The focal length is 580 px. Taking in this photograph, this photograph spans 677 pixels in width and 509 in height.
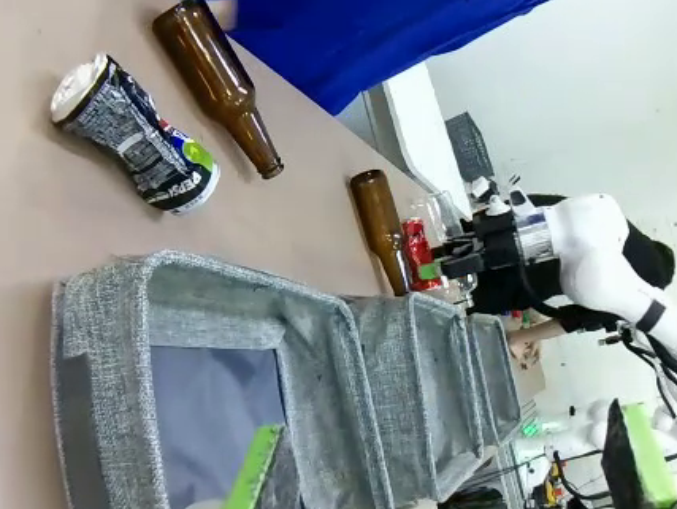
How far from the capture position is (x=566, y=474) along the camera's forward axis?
7.751ft

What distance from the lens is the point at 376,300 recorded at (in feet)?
1.960

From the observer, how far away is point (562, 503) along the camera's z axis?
2.113 meters

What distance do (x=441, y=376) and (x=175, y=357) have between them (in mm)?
513

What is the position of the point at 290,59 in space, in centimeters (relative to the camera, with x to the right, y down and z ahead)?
(-6.4, -26.1, 73.8)

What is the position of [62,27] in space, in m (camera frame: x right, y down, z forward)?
(-0.212, -0.176, 0.385)

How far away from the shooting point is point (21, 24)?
0.345 metres

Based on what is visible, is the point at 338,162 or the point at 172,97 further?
the point at 338,162

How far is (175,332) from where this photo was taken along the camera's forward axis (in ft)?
1.312

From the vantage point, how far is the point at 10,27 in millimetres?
336

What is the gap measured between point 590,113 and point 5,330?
3289 mm

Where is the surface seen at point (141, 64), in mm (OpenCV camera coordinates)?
(-172, -168, 467)

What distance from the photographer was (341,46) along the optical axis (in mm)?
730

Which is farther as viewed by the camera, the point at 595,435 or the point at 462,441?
the point at 595,435

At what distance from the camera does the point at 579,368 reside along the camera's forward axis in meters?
3.078

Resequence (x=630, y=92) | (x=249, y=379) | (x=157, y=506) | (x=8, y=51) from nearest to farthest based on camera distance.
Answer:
(x=157, y=506) → (x=8, y=51) → (x=249, y=379) → (x=630, y=92)

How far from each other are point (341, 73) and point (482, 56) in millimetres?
2061

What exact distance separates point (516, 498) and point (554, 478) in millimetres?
281

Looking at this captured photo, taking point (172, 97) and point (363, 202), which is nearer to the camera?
point (172, 97)

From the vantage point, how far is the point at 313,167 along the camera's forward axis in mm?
743

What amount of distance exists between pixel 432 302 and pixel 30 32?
21.81 inches

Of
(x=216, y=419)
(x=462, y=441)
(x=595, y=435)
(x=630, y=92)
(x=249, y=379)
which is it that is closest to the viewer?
(x=216, y=419)

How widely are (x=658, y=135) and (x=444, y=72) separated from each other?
1.511 m
